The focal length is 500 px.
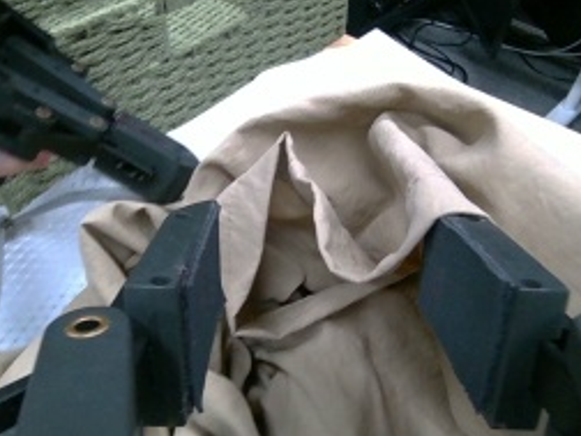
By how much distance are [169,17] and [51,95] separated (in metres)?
0.192

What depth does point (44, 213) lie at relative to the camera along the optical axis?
0.318 metres

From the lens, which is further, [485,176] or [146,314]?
[485,176]

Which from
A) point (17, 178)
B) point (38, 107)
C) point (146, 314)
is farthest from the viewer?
point (17, 178)

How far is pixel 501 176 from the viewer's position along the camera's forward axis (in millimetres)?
122

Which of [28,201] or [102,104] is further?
[28,201]

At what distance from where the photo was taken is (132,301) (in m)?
0.074

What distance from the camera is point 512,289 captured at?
0.074 metres

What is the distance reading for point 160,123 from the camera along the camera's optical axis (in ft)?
1.296

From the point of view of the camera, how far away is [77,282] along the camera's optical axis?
0.294 m

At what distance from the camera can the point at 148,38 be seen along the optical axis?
13.55 inches

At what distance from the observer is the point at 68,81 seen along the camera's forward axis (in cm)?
18.7

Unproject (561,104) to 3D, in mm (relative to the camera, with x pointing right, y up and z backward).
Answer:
(862, 360, -1614)

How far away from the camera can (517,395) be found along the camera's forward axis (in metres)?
0.079

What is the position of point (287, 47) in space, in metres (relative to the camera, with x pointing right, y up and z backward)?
(-0.003, 0.157, -0.462)

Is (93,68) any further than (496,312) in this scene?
Yes

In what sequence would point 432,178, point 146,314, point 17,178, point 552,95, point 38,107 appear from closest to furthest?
point 146,314 < point 432,178 < point 38,107 < point 17,178 < point 552,95

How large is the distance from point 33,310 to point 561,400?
0.923 feet

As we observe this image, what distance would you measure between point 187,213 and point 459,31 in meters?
2.094

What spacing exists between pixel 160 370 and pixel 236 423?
0.371ft

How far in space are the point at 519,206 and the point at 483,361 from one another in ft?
0.168

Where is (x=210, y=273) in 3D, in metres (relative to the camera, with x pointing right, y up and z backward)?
(-0.015, -0.010, -0.093)

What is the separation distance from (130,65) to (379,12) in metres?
1.654
